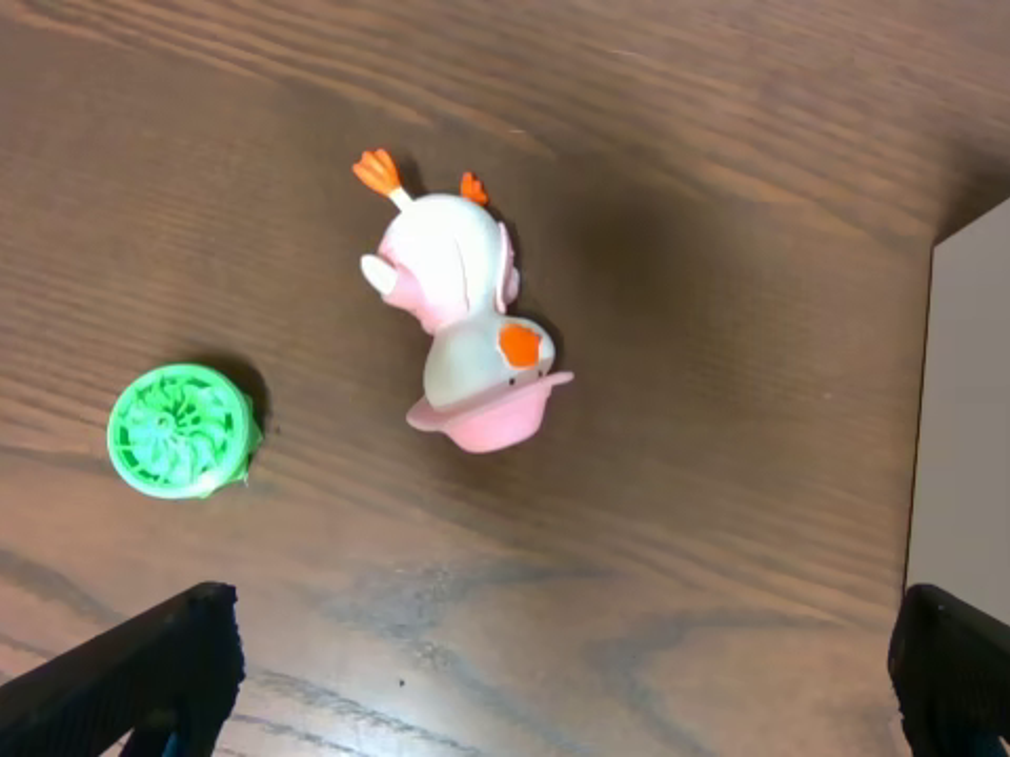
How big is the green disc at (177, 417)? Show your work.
True size: about 5.3 cm
Edge pixels: (161, 366), (202, 496)
Size in the image = sqrt((202 - 161)^2 + (496 - 366)^2) = 136 px
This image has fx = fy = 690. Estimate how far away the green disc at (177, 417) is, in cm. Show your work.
Depth = focal length * true size / size in the image = 690 * 5.3 / 136 = 26.9 cm
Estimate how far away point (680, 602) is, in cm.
28.9
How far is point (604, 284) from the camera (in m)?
0.317
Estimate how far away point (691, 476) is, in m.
0.301
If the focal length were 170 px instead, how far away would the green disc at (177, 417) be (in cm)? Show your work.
Depth = focal length * true size / size in the image = 170 * 5.3 / 136 = 6.6 cm
